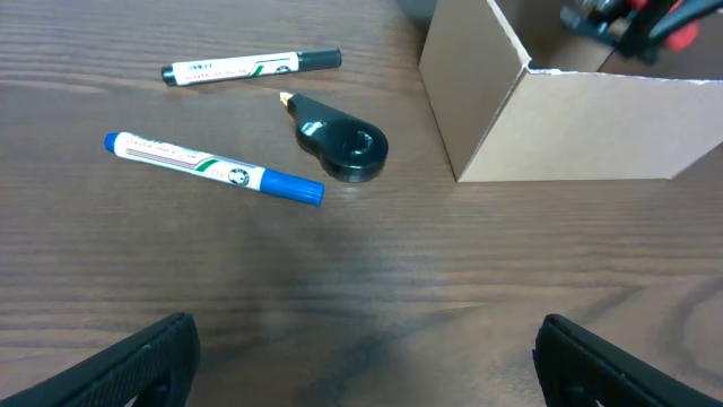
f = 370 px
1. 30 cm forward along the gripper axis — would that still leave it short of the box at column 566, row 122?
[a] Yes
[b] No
[b]
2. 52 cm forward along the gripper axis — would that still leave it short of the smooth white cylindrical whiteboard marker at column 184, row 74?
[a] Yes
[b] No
[b]
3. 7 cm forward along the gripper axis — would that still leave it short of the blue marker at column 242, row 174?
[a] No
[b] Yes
[b]
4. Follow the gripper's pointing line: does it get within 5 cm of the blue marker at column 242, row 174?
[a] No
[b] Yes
[a]
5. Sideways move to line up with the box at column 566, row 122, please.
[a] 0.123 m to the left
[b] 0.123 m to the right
[b]
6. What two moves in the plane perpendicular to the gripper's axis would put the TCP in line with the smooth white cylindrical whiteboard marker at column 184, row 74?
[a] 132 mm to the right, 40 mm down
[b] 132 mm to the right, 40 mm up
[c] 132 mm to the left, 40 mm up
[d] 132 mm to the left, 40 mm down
[c]
